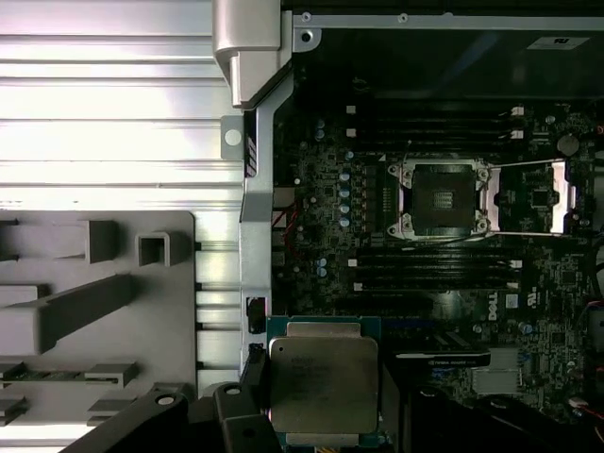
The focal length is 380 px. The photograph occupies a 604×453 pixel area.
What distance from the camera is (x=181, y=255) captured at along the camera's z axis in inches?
13.90

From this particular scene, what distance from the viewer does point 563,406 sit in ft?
1.16

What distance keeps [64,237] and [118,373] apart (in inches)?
5.50

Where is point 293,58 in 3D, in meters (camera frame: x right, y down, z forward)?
(-0.003, -0.094, 0.199)

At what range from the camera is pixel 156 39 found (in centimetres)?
35.5

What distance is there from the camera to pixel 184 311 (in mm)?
363

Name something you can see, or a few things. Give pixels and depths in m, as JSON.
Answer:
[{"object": "cpu", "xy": [325, 383], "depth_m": 0.143}]

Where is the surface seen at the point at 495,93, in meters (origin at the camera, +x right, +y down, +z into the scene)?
(0.173, -0.123, 0.327)

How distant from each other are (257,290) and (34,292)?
0.900 ft

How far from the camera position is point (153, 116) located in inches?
14.10

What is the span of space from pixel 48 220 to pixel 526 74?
0.43m

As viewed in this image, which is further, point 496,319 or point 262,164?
point 496,319

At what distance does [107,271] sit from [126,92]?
174 mm

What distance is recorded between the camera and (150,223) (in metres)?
0.36

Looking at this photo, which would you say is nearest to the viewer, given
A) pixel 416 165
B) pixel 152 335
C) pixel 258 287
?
pixel 258 287

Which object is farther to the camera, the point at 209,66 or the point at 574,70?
the point at 209,66

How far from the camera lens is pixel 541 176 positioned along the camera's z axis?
0.34 metres

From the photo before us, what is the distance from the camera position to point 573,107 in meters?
0.34
